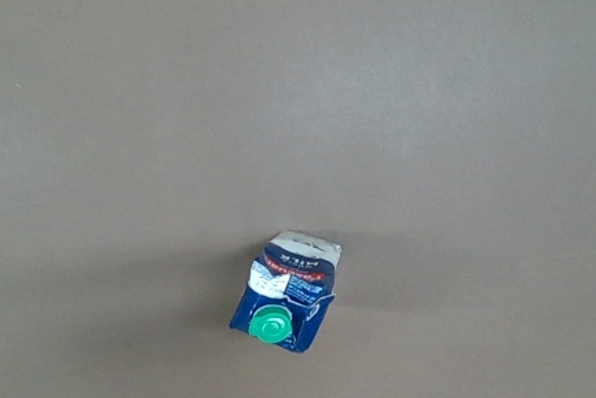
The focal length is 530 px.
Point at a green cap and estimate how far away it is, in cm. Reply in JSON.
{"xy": [270, 327], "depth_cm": 43.4}
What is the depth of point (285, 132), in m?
0.614
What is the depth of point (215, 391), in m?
0.659
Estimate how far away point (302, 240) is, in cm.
57.7
